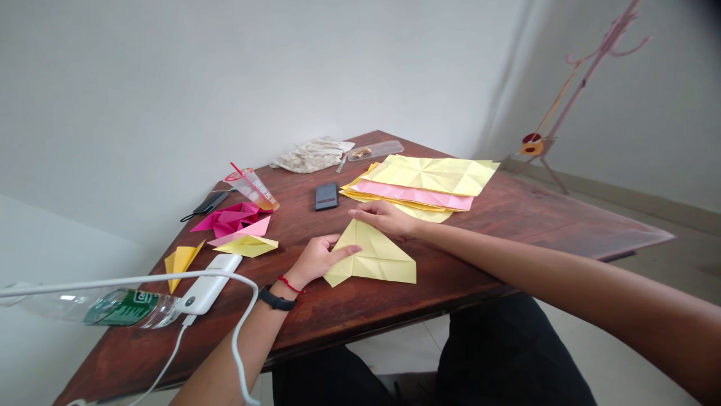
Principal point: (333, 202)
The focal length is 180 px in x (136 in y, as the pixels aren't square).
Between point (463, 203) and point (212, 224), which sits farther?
point (212, 224)

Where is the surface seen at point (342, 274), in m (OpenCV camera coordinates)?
(0.016, 0.166, 0.306)

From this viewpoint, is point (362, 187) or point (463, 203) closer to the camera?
point (463, 203)

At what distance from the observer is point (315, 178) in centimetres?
67.5

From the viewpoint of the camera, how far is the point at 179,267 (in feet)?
1.47

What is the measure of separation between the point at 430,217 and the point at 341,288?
25.9 cm

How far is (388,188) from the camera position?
1.545 feet

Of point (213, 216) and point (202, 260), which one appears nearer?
point (202, 260)

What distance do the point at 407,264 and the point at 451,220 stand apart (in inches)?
6.16

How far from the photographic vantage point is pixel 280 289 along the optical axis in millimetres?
271

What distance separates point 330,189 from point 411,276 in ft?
1.19

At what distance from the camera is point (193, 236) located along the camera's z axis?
1.863ft

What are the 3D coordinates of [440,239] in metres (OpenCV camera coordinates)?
(0.163, 0.074, 0.267)

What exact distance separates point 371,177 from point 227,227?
0.47m

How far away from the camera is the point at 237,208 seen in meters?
0.59

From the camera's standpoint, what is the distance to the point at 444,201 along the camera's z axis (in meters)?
0.39

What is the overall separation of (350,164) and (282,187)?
299mm

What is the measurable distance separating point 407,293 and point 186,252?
1.801ft

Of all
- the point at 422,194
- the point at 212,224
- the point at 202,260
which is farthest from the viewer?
the point at 212,224

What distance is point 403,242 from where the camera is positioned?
344 millimetres

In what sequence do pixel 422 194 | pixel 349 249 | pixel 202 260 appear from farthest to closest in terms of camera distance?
pixel 202 260
pixel 422 194
pixel 349 249

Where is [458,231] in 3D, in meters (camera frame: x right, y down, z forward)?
(0.190, 0.058, 0.268)

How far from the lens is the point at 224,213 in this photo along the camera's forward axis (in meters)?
0.55
